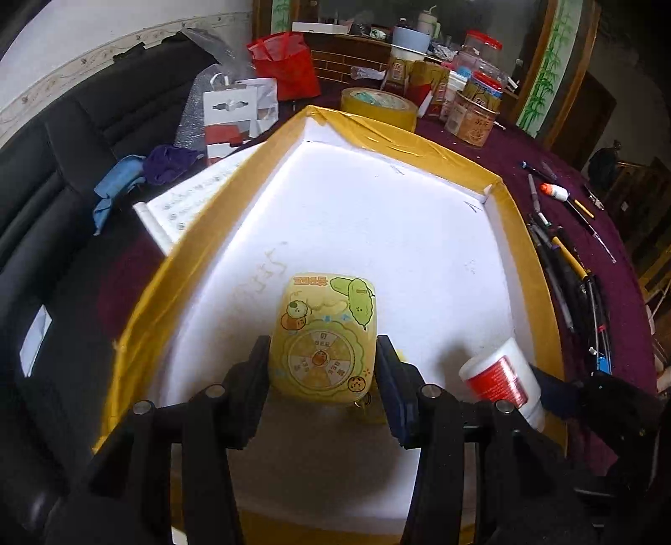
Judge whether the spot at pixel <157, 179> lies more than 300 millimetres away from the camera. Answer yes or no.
Yes.

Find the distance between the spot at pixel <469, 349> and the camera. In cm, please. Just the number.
14.2

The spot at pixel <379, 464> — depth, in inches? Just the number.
4.0

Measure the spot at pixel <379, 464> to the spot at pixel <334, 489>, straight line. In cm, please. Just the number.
2.6

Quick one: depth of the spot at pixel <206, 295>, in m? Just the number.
0.133

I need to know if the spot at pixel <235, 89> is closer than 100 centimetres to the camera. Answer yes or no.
Yes.

